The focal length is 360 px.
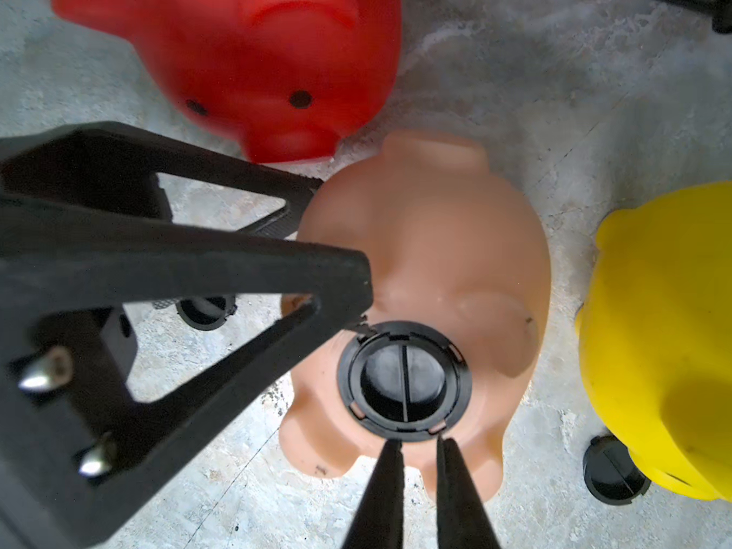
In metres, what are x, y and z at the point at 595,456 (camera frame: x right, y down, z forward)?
(0.132, 0.096, 0.199)

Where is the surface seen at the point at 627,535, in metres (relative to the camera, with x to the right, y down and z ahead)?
(0.158, 0.146, 0.209)

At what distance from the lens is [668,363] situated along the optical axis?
10.8 centimetres

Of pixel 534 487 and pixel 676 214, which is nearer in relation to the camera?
pixel 676 214

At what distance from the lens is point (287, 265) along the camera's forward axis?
88 millimetres

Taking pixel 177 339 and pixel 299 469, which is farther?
pixel 177 339

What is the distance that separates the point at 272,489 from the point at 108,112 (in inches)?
9.07

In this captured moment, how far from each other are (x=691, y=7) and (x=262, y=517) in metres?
0.357

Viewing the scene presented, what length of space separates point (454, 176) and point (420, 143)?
0.017 metres

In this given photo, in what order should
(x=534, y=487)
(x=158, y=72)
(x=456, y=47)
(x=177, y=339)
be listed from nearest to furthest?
1. (x=158, y=72)
2. (x=456, y=47)
3. (x=534, y=487)
4. (x=177, y=339)

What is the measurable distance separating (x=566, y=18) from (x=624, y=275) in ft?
0.417

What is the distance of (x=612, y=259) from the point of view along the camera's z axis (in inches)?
5.59

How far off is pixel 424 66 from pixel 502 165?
64mm

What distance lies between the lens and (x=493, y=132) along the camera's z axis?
183mm

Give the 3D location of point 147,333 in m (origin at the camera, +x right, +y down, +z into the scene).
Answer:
(-0.130, 0.033, 0.243)

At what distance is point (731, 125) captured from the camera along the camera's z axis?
159mm

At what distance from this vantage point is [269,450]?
9.53 inches

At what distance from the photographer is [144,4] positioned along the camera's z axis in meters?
0.107

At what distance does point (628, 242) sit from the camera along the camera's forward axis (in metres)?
0.136

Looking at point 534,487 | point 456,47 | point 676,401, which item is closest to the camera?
point 676,401

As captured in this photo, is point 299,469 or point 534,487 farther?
point 534,487

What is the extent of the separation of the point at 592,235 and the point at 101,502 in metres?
0.211

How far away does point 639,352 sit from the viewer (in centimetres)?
11.8
